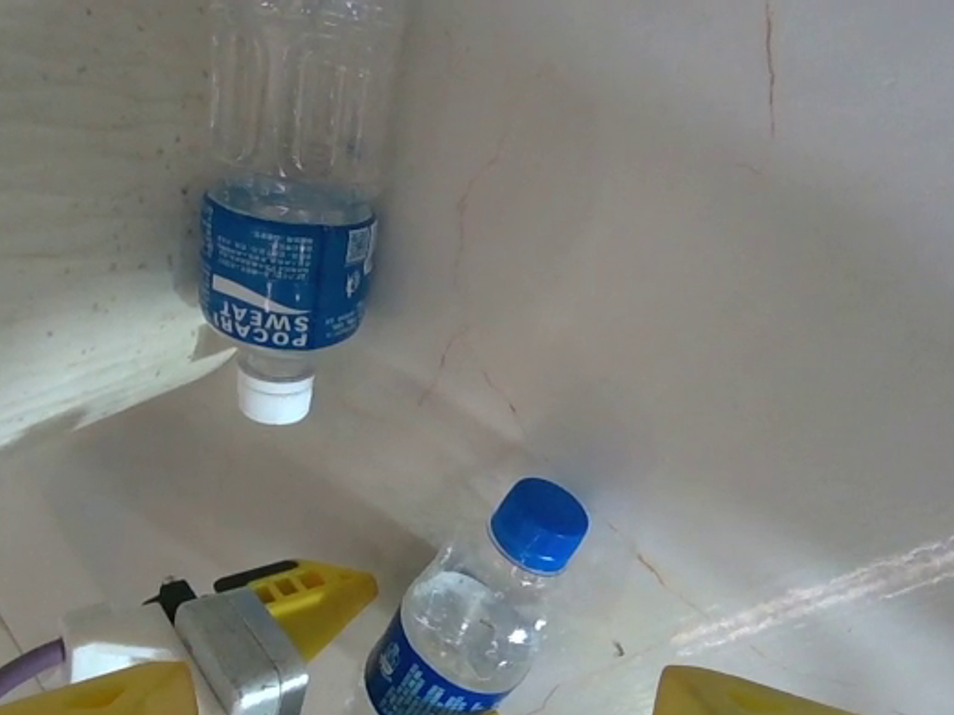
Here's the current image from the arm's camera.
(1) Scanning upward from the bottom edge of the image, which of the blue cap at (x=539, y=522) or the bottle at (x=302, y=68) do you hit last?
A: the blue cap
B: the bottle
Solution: B
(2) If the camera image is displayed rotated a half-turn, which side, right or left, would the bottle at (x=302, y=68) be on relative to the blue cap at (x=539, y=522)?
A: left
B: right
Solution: B
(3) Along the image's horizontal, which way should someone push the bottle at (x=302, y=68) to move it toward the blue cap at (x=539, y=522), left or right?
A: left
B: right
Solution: B
